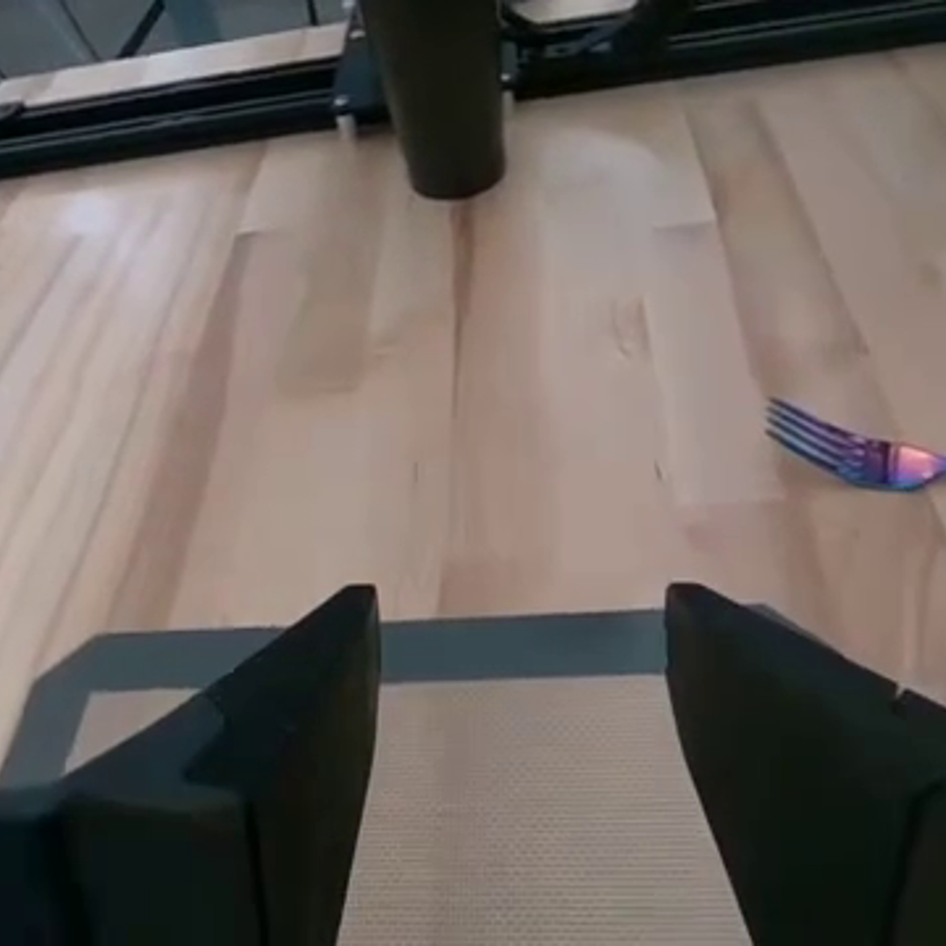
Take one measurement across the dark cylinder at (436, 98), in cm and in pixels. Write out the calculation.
Actual size ≈ 6.3 cm
Edge pixels: (387, 100), (500, 96)
Apparent size = sqrt((500 - 387)^2 + (100 - 96)^2) = 113 px
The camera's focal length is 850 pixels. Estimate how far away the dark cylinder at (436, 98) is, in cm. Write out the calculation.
Depth = focal length * actual size / apparent size = 850 * 6.3 / 113 = 47.4 cm
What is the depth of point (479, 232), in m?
0.482
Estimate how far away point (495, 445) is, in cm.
37.3
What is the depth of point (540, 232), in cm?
47.2
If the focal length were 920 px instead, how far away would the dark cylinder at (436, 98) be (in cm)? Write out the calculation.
Depth = focal length * actual size / apparent size = 920 * 6.3 / 113 = 51.3 cm
